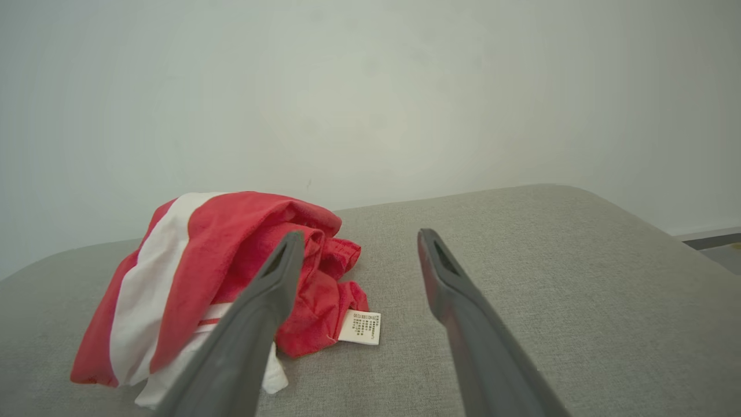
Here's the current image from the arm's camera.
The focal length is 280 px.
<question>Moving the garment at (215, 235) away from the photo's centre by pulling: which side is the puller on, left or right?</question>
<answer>left</answer>
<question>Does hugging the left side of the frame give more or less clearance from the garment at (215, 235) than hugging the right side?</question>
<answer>less</answer>
